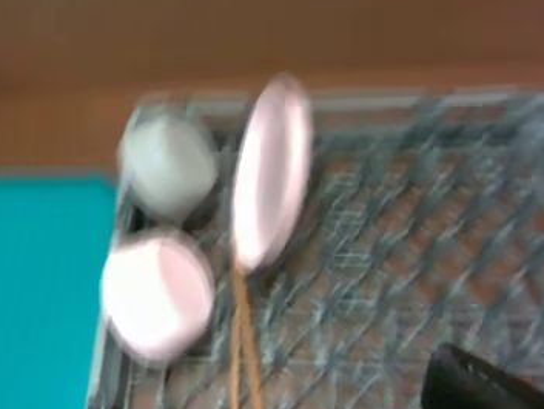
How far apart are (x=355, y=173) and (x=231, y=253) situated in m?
0.176

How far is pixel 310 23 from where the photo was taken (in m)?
0.659

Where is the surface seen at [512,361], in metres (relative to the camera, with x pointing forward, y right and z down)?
(0.521, 0.221, 0.147)

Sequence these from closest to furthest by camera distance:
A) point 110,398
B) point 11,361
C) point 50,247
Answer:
point 110,398
point 11,361
point 50,247

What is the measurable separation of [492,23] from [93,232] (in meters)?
0.565

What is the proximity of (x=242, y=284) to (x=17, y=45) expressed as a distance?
1.538 ft

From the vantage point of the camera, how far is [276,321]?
1.766 ft

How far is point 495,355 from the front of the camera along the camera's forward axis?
0.523m

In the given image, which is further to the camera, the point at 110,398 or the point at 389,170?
the point at 389,170

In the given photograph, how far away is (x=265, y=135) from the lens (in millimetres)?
538

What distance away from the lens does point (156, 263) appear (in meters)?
0.437

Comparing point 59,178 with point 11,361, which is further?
point 59,178

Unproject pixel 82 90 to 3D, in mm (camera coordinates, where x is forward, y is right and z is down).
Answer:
(707, -282, -171)

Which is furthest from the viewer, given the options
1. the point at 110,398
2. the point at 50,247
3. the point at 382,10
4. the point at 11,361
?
the point at 382,10

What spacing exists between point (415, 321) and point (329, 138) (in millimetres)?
224

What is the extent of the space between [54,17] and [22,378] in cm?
45.2

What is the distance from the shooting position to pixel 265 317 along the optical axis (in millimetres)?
540

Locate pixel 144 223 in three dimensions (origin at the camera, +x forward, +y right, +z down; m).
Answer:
(0.566, -0.148, 0.022)

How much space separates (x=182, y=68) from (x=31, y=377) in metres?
0.457

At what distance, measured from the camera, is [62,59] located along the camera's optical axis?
0.686 metres

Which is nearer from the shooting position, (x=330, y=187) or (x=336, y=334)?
(x=336, y=334)

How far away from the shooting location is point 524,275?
0.557 meters

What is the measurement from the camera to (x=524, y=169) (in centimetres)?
60.9
